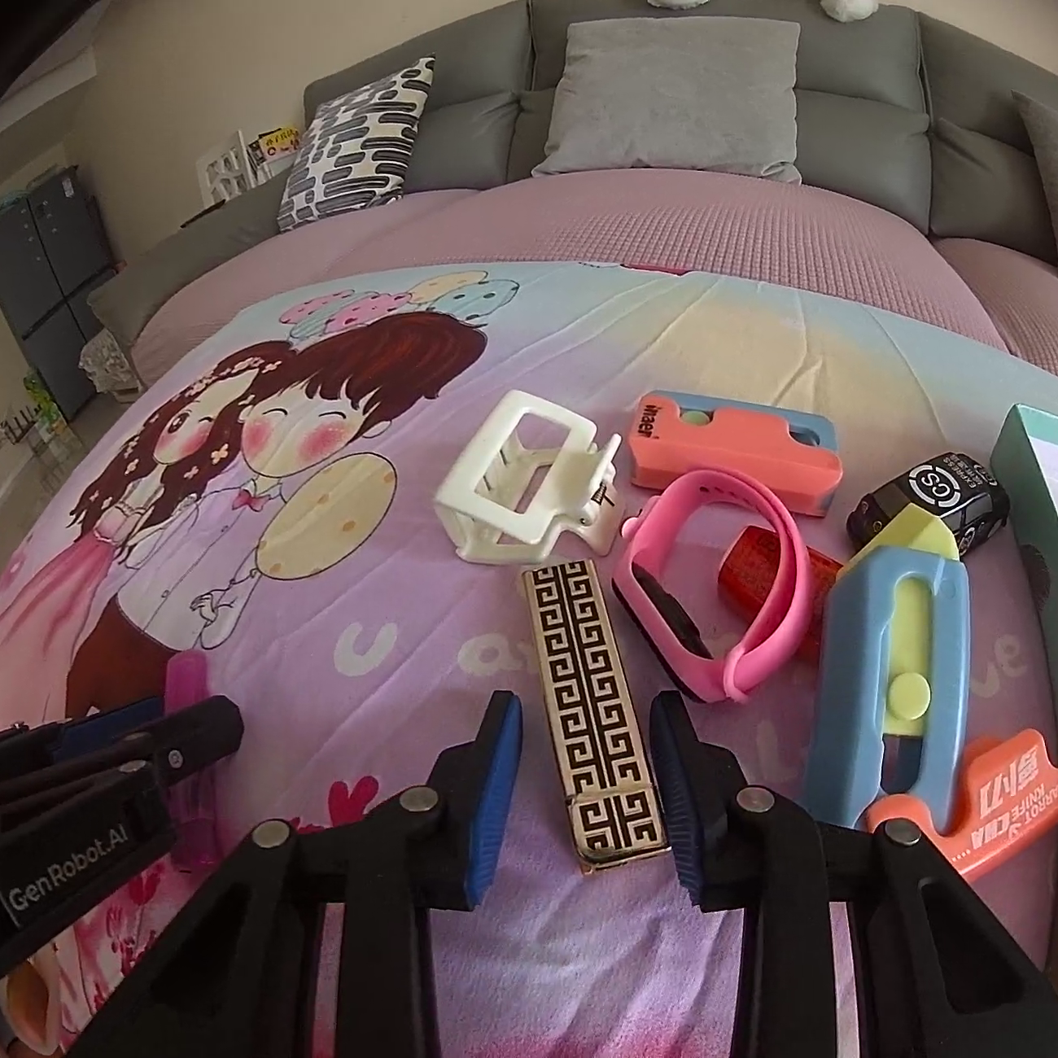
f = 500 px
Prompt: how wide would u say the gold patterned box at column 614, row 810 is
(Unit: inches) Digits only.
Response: 0.8

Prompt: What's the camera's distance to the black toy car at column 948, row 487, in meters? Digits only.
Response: 0.120

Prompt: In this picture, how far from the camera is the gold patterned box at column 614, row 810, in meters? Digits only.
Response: 0.098

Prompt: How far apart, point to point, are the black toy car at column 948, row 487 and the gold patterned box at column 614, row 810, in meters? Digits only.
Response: 0.131

